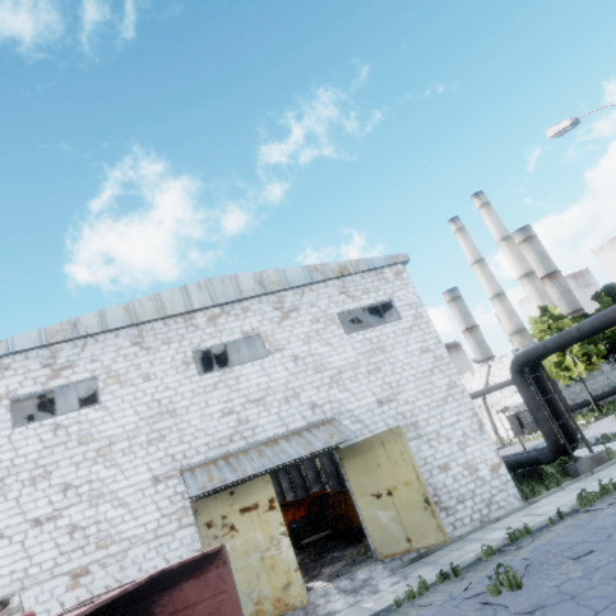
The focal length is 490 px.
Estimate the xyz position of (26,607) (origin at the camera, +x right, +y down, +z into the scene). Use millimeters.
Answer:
(-8300, 8810, 14297)

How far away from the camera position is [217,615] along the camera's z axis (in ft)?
31.5

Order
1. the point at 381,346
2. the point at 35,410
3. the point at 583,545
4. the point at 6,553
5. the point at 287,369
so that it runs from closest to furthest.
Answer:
1. the point at 583,545
2. the point at 6,553
3. the point at 287,369
4. the point at 381,346
5. the point at 35,410

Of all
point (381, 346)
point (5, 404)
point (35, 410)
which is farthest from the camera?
point (35, 410)

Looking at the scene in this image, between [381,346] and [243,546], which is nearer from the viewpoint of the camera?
[243,546]

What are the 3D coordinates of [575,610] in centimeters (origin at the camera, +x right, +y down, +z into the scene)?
(485, 554, 961)

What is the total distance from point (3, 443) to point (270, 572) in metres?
9.62

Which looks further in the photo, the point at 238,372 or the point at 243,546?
the point at 238,372

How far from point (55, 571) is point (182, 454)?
4.94 meters

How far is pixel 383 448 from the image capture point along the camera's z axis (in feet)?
58.6

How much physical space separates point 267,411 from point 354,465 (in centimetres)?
370

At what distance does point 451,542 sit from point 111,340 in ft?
47.0

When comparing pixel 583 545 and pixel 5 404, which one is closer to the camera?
pixel 583 545

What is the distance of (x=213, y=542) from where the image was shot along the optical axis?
16.2 m

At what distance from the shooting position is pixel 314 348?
2025cm

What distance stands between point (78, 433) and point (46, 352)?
319cm

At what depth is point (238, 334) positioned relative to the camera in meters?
19.6

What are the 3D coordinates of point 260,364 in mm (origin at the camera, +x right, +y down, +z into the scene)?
(-1962, 2290, 19299)

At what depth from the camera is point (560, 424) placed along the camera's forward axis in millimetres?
22486

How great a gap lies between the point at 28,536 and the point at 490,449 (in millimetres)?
17048

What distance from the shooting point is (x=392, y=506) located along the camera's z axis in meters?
17.5

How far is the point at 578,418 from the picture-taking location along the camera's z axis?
149 ft

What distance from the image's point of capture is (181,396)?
1794cm
